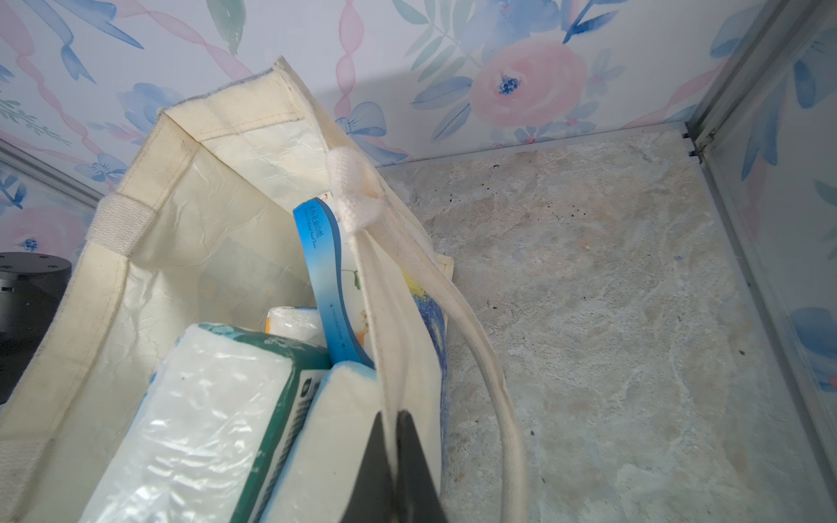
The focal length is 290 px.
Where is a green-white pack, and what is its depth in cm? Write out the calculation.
Pixel: (204, 407)
Endpoints: (140, 404), (280, 474)
Size in the image = √((280 - 140)² + (474 - 404)²) = 157 px
Physical size ≈ 6.3 cm
Distance = focal length · physical size / size in the image = 290 · 6.3 / 157 = 11.6 cm
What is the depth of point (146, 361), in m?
0.220
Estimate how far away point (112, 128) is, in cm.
53.0
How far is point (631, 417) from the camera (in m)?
0.294
